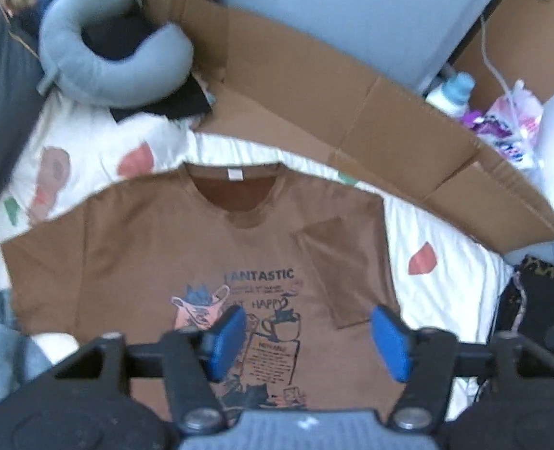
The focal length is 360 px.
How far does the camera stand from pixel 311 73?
2.093 feet

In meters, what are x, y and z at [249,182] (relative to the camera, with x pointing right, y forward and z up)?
(-0.052, 0.658, 0.077)

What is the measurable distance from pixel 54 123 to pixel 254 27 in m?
0.410

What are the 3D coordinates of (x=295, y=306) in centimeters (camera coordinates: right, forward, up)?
(2.9, 59.3, -13.7)

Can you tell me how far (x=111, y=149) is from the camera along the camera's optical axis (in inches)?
22.22

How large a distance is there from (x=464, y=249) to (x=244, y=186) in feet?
1.529

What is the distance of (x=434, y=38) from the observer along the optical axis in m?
0.496

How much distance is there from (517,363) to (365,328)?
0.545m

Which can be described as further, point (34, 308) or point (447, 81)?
point (447, 81)

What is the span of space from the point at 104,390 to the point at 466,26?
0.635 metres

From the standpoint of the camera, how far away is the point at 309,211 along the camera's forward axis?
659 millimetres

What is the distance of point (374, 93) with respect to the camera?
59.9 cm

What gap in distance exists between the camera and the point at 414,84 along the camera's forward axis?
59.2 cm

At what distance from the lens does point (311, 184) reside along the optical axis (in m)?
0.677

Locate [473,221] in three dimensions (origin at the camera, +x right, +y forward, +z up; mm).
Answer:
(415, 680, 8)

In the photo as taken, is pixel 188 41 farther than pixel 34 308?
Yes

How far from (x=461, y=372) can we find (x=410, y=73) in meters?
0.619

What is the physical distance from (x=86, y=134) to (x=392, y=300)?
2.069 ft

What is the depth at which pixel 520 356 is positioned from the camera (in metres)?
0.077

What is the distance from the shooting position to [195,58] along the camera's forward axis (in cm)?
70.4
